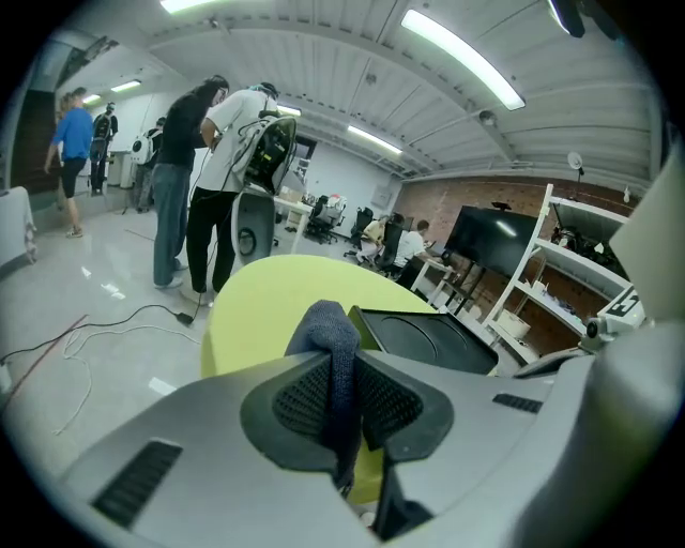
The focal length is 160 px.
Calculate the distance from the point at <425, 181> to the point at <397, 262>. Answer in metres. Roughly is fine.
Approx. 3.3 m
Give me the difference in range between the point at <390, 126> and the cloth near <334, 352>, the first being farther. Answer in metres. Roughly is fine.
Approx. 2.6 m
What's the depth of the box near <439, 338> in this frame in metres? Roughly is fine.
Approx. 0.2 m
